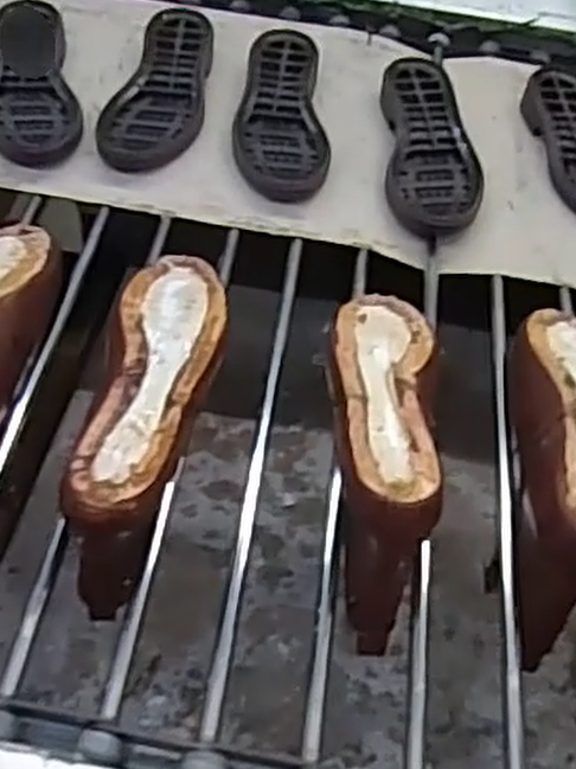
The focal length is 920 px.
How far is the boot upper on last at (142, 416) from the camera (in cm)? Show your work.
Endpoints: (197, 257), (90, 616)
True size: about 26.7 cm
Size in pixels = sqrt((197 - 90)^2 + (616 - 257)^2) = 375 px
Depth = focal length * true size / size in pixels = 920 * 26.7 / 375 = 65.5 cm
